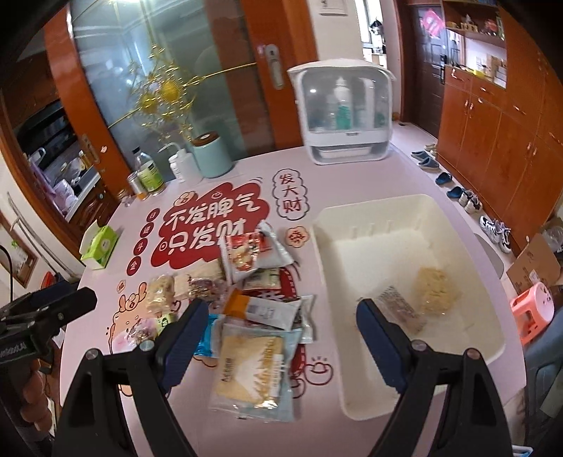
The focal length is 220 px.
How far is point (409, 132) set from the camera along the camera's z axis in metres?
2.12

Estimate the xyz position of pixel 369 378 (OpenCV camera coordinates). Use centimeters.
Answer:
(12.0, 18.8, 23.5)

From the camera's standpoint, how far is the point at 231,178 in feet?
2.03

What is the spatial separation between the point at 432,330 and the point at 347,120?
20.24 inches

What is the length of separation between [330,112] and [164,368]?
1.903ft

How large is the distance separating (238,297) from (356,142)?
0.46m

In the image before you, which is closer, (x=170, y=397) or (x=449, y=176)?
(x=170, y=397)

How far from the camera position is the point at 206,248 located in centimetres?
45.1

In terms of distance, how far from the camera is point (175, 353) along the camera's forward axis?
71 mm

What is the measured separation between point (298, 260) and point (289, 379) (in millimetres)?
208

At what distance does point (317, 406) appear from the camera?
0.739ft

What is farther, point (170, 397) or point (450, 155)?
point (450, 155)

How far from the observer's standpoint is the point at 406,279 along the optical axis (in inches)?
12.47

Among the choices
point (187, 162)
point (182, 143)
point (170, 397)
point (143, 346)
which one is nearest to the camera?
point (143, 346)

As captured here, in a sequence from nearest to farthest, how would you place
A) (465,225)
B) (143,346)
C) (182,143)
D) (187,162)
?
(143,346) → (465,225) → (187,162) → (182,143)

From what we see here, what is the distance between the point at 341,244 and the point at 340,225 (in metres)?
0.04

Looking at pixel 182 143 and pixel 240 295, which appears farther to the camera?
pixel 182 143

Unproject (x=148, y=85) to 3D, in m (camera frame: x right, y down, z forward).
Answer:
(-0.433, -0.506, 0.455)

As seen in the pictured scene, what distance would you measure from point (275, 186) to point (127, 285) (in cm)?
46.1

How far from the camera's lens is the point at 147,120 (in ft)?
1.80

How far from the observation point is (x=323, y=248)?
0.38 metres

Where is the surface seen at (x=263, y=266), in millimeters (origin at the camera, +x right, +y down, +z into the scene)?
(-30, 39, 344)

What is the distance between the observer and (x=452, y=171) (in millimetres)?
1448
